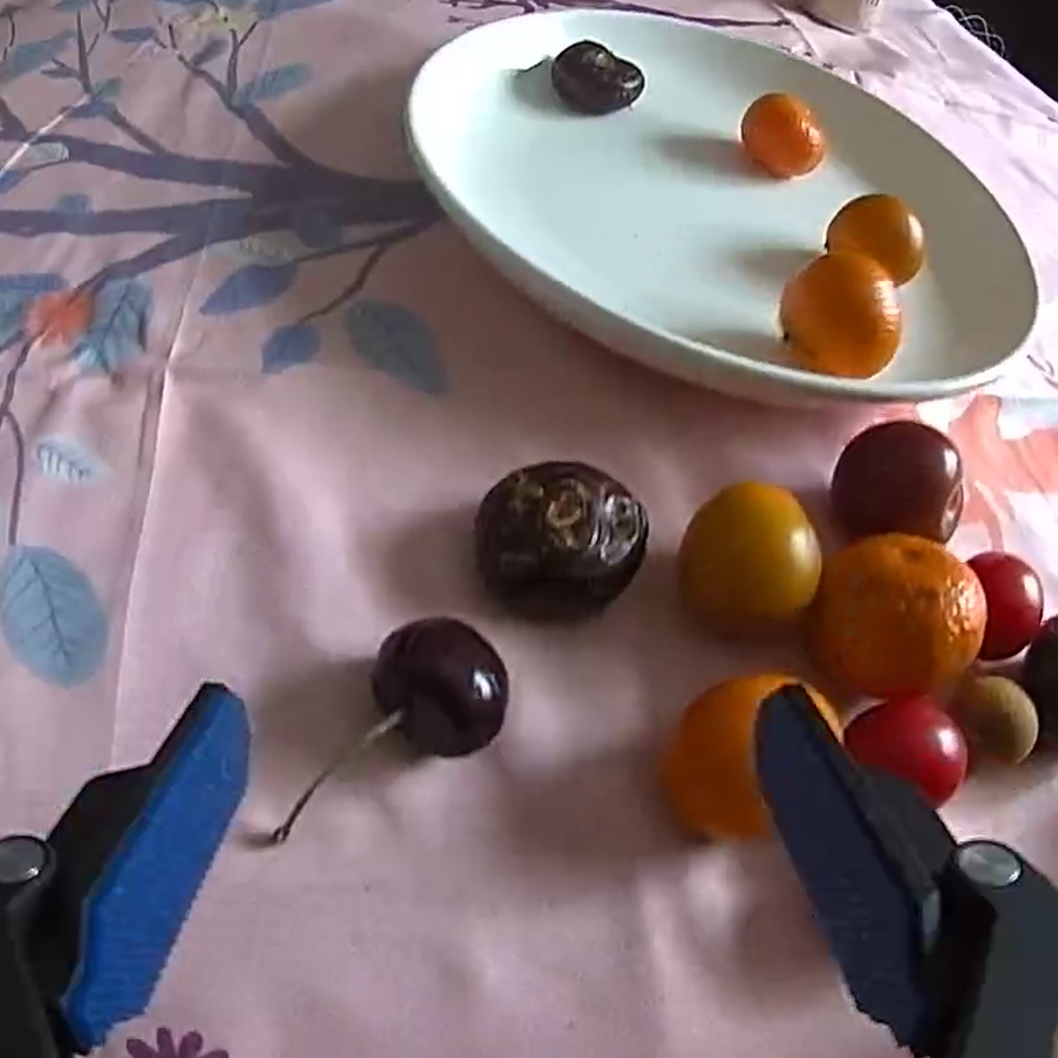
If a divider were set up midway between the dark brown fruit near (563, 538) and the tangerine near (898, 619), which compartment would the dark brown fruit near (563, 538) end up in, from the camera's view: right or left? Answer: Left.
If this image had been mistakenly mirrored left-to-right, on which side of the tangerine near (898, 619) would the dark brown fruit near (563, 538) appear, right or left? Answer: Right.
